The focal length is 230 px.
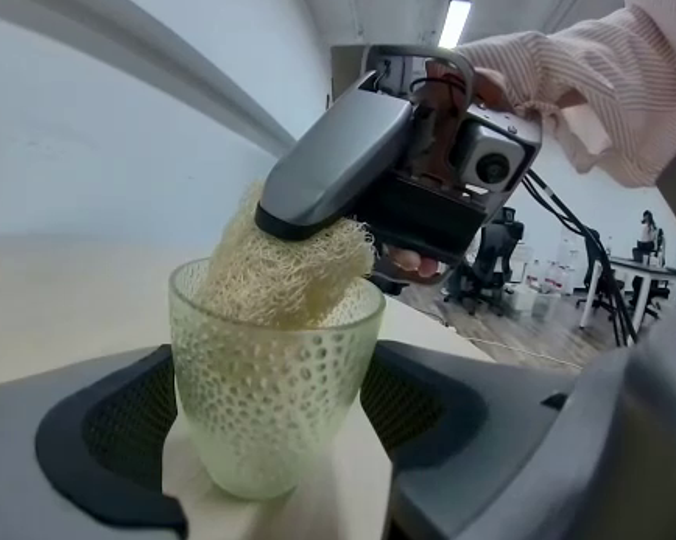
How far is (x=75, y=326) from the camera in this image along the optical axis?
128 mm

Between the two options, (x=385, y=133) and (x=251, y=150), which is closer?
(x=385, y=133)

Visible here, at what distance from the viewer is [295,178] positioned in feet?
0.226

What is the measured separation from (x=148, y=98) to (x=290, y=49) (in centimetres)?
128.8

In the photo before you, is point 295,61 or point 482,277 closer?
point 295,61

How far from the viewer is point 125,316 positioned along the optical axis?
176 mm

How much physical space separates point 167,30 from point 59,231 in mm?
726

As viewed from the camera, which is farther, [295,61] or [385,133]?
[295,61]

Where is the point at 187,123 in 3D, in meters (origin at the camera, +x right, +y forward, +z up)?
(-0.607, 0.724, 0.613)

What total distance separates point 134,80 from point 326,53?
104.70 inches

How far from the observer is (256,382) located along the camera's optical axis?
0.251ft

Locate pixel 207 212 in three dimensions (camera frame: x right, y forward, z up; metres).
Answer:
(-0.631, 1.006, 0.275)

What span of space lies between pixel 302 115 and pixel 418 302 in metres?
2.050

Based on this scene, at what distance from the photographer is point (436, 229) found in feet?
0.400

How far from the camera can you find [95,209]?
17.47 inches

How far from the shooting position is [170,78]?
21.91 inches

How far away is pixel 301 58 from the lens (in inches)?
57.01
